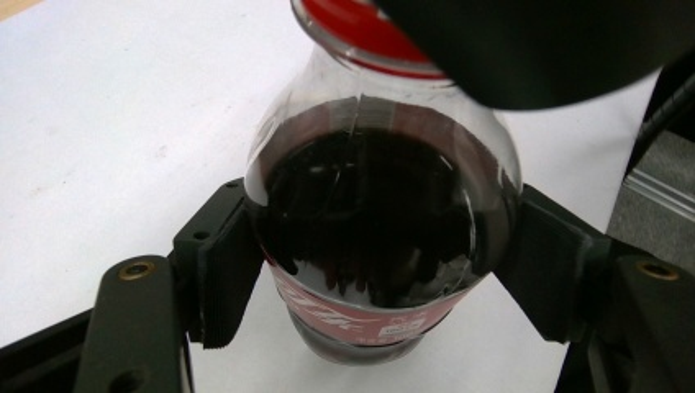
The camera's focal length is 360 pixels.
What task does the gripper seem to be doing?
It seems to be gripping a bottle of dark drink, perhaps to pick it up or set it down.
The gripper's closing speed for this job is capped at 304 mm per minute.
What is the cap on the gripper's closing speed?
The gripper's closing speed is capped at 304 mm per minute.
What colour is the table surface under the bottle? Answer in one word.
White
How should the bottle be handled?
Hold it firmly but gently around its sides and keep it upright, without squeezing it too hard.
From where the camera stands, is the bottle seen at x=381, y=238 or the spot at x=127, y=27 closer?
bottle seen at x=381, y=238
